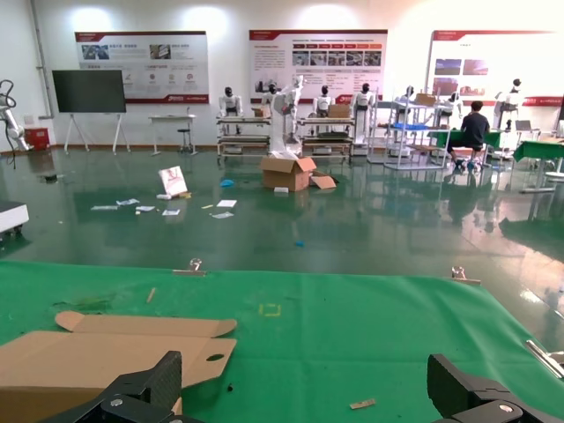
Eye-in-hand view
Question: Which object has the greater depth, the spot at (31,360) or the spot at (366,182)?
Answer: the spot at (366,182)

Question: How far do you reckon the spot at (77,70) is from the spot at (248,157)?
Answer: 3.87 m

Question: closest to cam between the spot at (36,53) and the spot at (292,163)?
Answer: the spot at (292,163)

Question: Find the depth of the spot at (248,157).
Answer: 6.90 m

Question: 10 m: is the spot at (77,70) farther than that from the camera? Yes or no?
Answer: no

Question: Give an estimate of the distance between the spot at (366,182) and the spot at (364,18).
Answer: 3.76 m

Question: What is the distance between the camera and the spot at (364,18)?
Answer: 6.76 m

